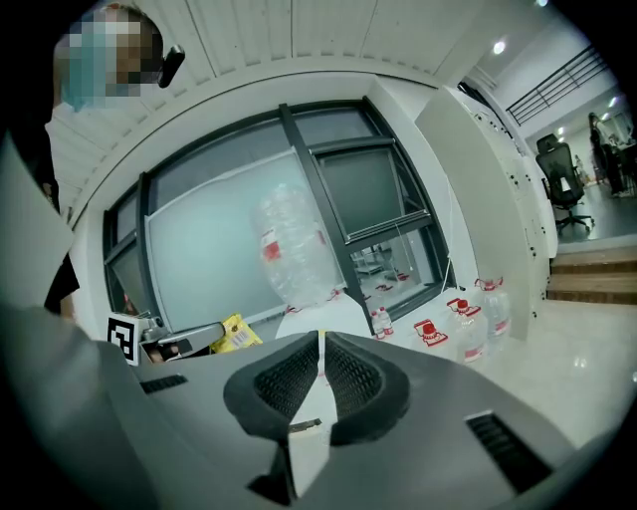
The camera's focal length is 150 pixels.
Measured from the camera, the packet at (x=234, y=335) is 21.7 cm away.
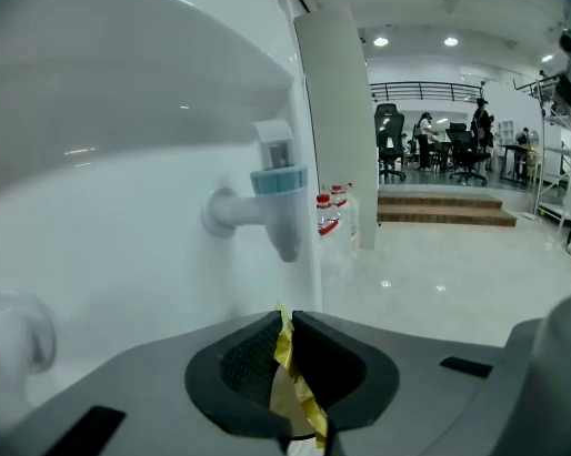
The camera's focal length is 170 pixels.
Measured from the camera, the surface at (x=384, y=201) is 197.6 cm away.
